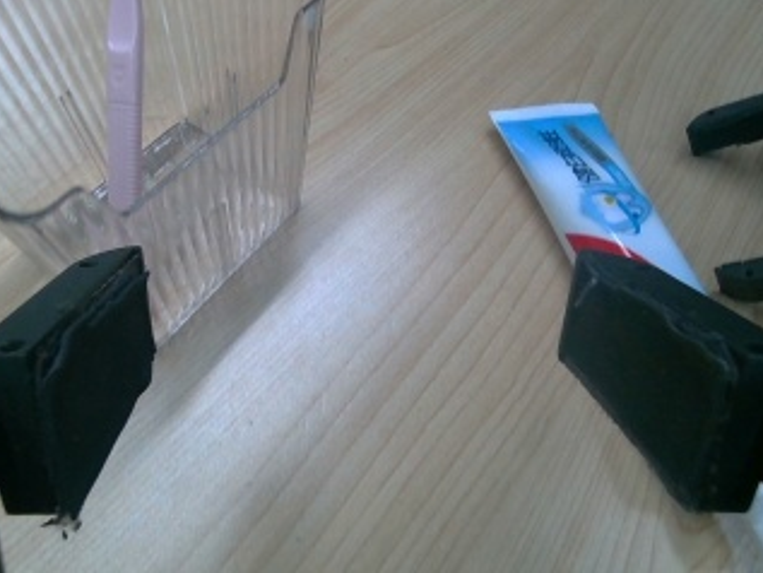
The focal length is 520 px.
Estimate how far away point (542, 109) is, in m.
0.265
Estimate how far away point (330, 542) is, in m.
0.183
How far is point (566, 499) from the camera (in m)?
0.193
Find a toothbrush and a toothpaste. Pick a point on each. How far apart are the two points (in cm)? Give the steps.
Toothbrush: at (123, 44), depth ≈ 17.2 cm
Toothpaste: at (593, 196), depth ≈ 22.2 cm
Offset in the image plane ≈ 18.6 cm
Depth offset = 22.2 - 17.2 = 5.0 cm
Total distance = sqrt(offset in the image plane^2 + depth offset^2) = sqrt(18.6^2 + 5.0^2) = 19.3 cm
